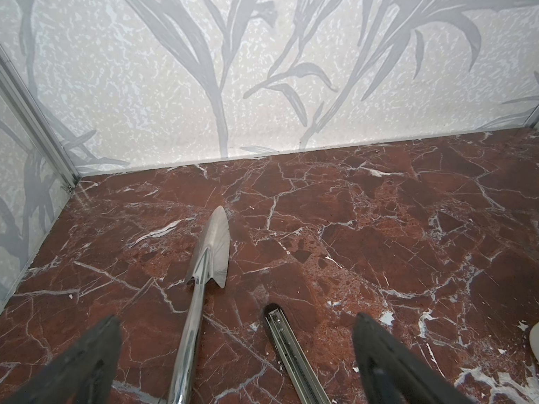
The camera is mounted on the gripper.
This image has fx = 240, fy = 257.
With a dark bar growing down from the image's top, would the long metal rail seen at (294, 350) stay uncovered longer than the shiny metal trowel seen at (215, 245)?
yes

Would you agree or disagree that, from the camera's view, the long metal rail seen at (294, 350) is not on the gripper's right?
disagree

